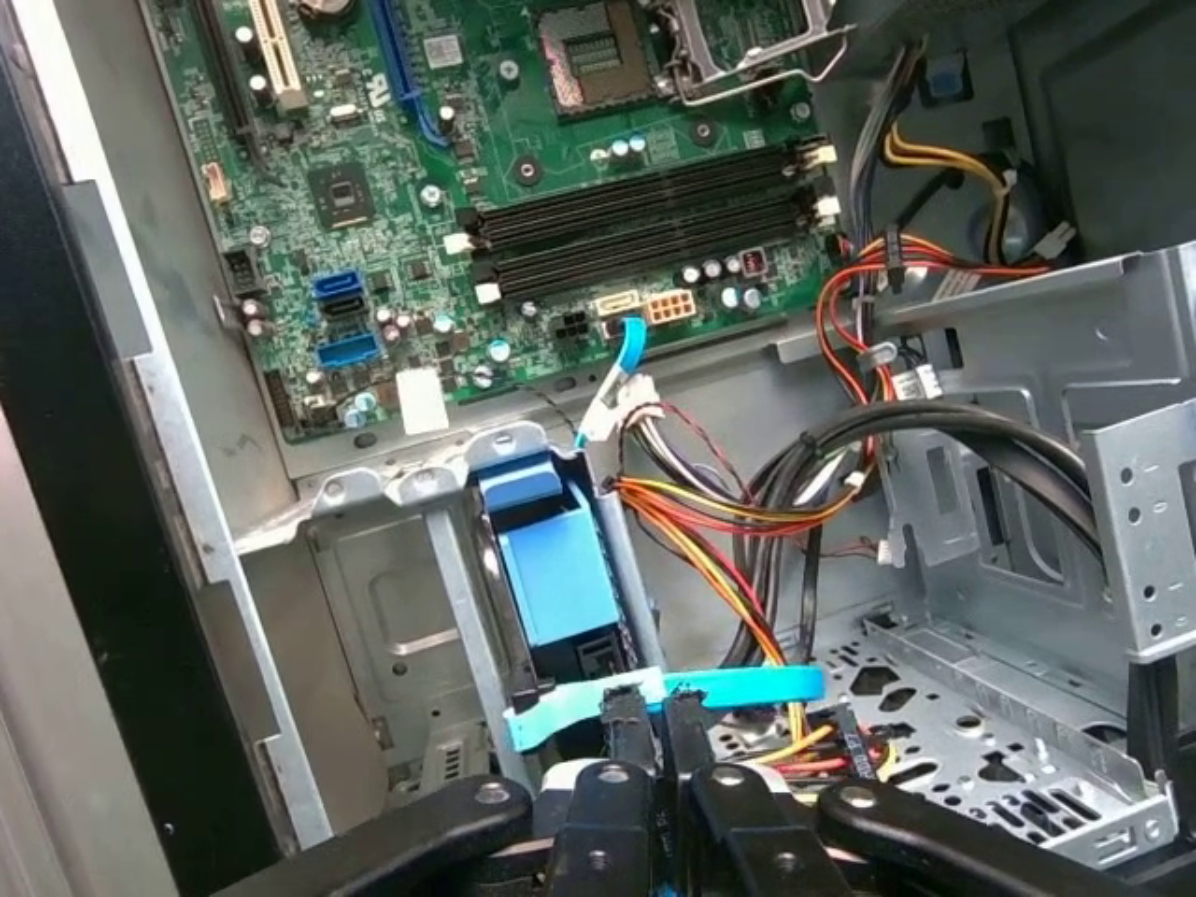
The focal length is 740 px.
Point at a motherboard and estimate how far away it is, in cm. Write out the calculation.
Position in the image: (451, 187)
Edge pixels: (213, 221), (829, 181)
Apparent size = √((829 − 213)² + (221 − 181)²) = 617 px
Actual size ≈ 24.3 cm
Distance from the camera = focal length × actual size / apparent size = 740 × 24.3 / 617 = 29.1 cm
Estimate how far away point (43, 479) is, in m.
0.130
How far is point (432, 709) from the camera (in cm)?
31.7
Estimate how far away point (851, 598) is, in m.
0.347
